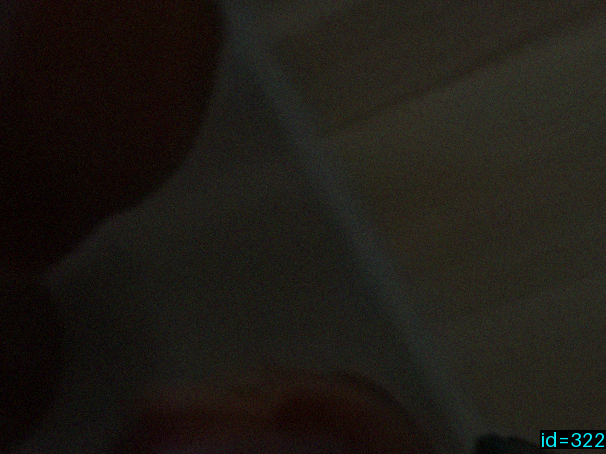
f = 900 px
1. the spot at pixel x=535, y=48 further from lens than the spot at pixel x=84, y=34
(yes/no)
Yes
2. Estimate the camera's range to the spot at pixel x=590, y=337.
171 millimetres
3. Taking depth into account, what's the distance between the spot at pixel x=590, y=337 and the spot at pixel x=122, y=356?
94 millimetres
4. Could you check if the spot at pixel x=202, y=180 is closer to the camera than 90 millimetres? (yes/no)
No
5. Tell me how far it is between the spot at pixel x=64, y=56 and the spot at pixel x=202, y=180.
74 millimetres
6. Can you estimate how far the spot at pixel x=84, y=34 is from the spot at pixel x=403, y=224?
81 millimetres
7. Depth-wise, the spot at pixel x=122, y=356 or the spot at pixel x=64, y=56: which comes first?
The spot at pixel x=64, y=56
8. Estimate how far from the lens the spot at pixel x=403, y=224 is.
184 millimetres
